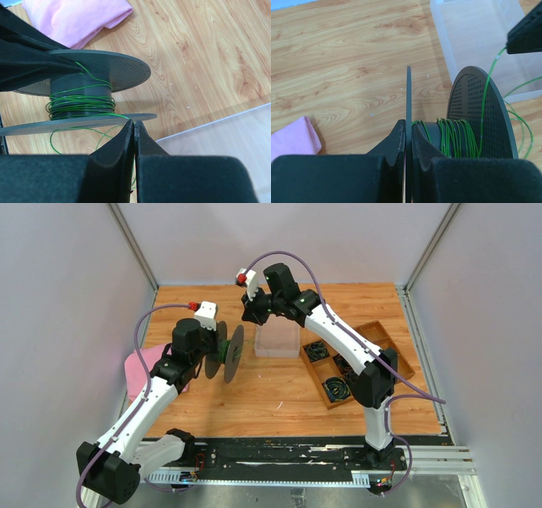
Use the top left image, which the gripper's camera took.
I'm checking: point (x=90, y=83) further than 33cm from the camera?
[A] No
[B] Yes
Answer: A
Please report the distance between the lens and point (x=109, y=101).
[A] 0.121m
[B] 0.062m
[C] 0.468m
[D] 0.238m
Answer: D
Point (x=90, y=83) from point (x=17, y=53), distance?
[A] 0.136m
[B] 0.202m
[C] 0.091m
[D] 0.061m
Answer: C
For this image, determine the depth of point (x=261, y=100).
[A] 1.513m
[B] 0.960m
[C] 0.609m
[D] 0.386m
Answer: D
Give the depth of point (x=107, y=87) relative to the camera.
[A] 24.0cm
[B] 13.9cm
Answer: A
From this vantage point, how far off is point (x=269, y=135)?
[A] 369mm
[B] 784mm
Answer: A
